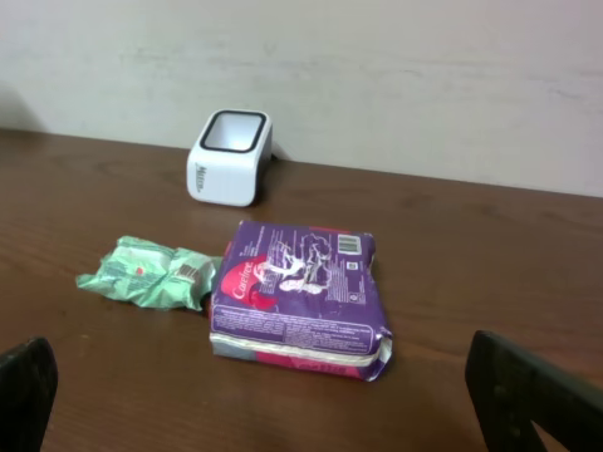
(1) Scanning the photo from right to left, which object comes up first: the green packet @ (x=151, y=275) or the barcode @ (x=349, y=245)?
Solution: the barcode
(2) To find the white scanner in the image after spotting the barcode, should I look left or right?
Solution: left
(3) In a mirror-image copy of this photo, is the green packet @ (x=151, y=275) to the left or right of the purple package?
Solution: right
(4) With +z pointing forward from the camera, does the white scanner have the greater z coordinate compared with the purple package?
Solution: yes
